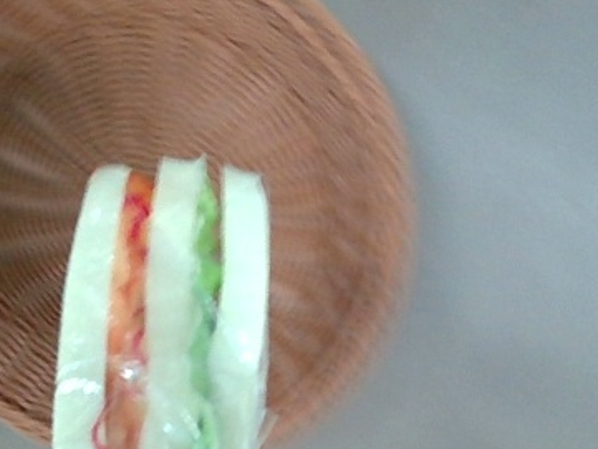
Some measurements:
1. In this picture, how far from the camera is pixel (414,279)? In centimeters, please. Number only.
39.5
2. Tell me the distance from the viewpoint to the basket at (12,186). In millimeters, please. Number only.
378
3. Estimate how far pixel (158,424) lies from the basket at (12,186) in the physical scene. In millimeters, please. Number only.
300
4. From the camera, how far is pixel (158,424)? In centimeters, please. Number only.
12.3
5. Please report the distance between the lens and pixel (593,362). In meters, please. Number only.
0.402
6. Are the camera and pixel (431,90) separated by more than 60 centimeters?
No
